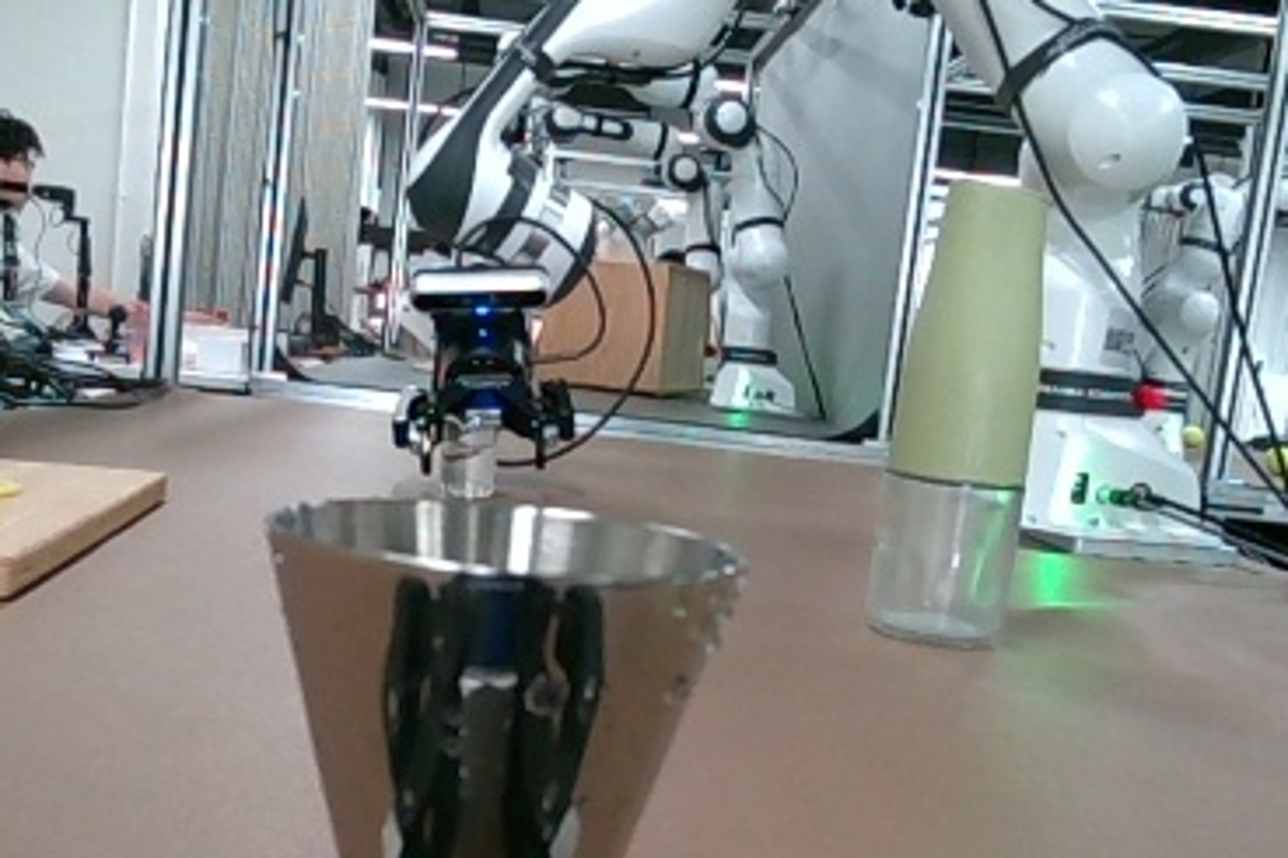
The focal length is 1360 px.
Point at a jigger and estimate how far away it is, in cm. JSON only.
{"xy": [502, 656], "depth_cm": 11.4}
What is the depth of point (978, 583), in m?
0.689
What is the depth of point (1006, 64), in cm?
115.1
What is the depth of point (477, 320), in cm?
104.9
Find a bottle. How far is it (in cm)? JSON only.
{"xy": [953, 495], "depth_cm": 68.3}
